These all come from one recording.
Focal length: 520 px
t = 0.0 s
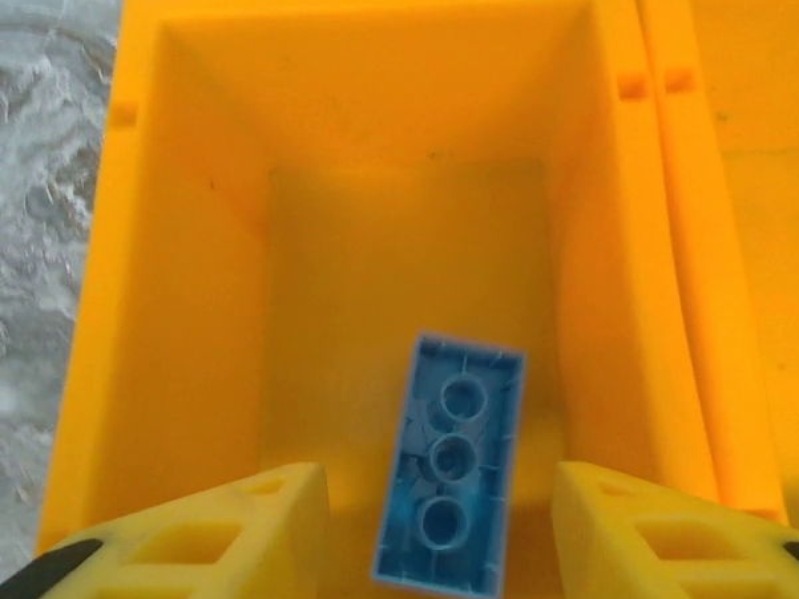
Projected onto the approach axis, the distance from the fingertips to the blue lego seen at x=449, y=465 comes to 4 centimetres.
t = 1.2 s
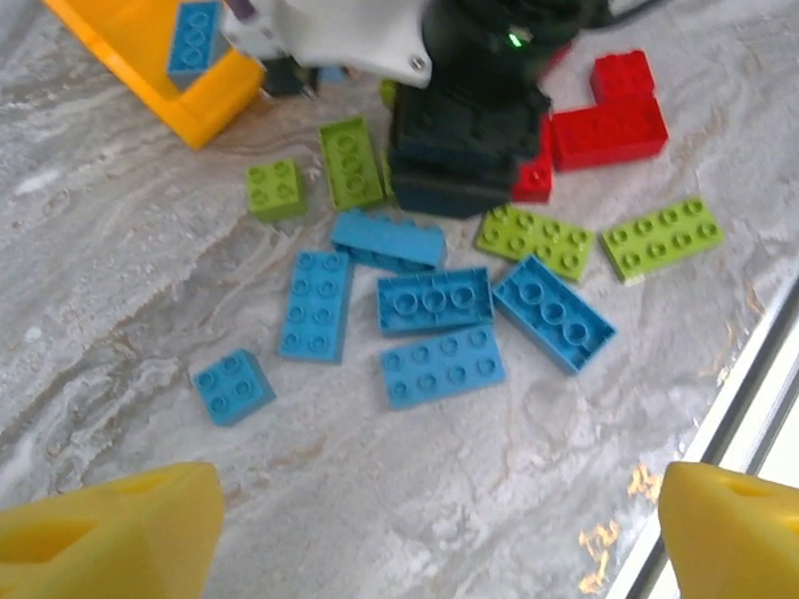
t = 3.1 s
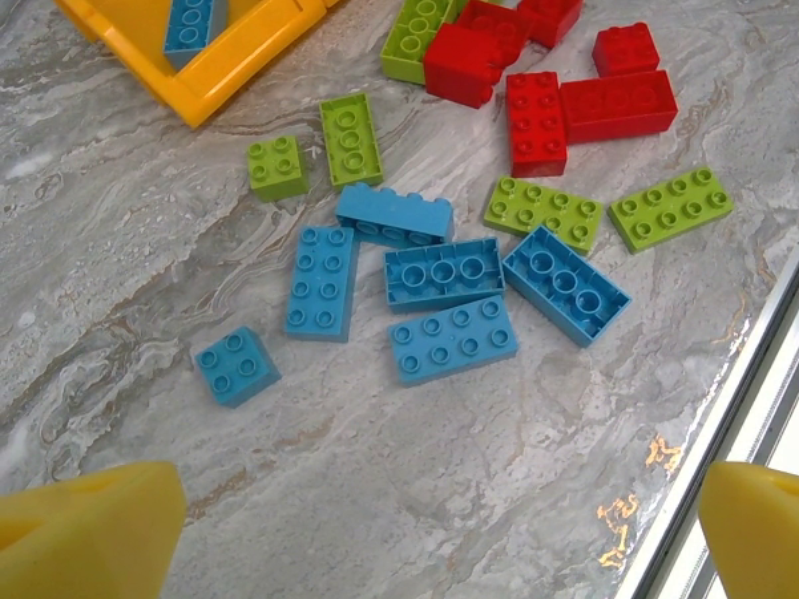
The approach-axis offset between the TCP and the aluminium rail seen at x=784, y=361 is 17 centimetres.
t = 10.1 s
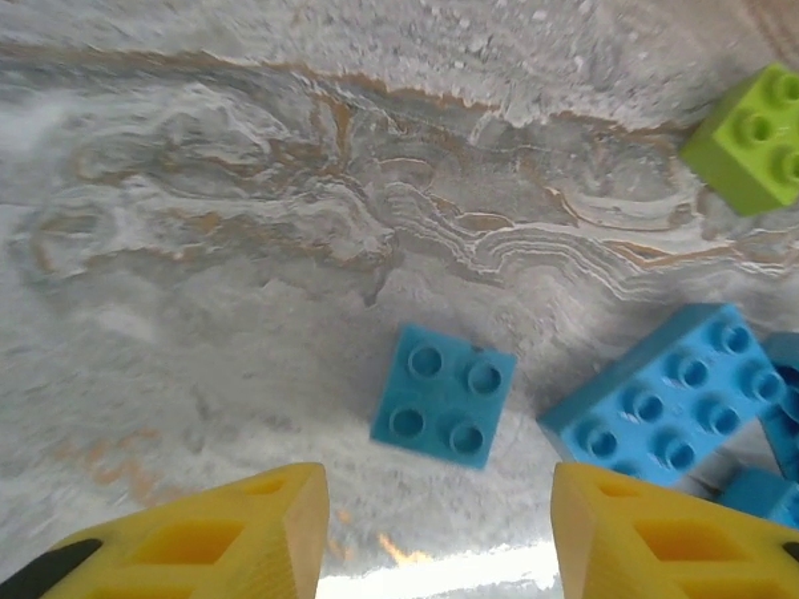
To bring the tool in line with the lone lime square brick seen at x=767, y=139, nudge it right.
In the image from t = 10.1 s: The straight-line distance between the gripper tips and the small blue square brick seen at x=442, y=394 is 4 centimetres.
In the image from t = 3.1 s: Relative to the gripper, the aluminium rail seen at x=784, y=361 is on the right.
